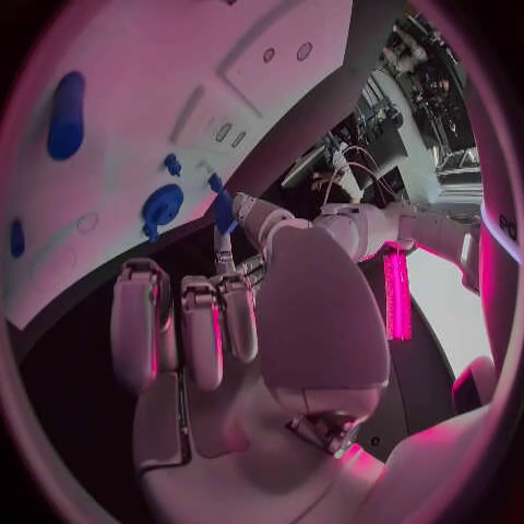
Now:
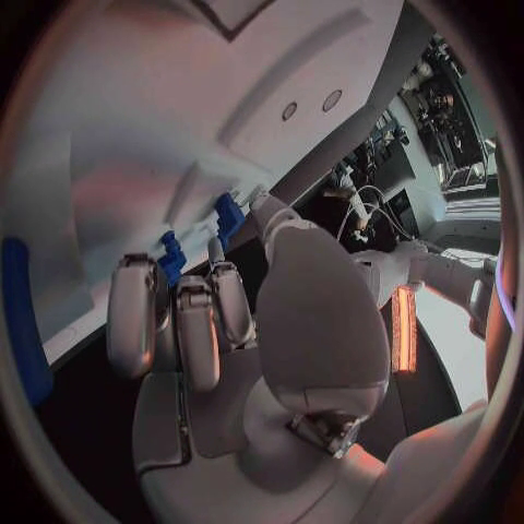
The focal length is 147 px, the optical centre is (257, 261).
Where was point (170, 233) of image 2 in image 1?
[173, 155]
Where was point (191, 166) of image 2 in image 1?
[196, 89]
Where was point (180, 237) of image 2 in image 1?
[180, 167]
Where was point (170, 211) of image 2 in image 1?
[176, 129]
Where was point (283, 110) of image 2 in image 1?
[264, 53]
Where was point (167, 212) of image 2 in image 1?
[173, 130]
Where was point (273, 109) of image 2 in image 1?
[256, 51]
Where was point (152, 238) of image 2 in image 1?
[155, 158]
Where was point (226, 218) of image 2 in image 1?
moved
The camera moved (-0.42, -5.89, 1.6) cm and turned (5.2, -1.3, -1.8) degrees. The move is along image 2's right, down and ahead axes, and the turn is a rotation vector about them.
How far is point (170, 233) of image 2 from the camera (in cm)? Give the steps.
Match in image 1: (173, 155)
Lens distortion: too large to triangulate
Estimated depth: about 11.8 cm
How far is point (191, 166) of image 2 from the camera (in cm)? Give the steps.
Match in image 1: (196, 89)
Lens distortion: too large to triangulate
Estimated depth: about 7.6 cm
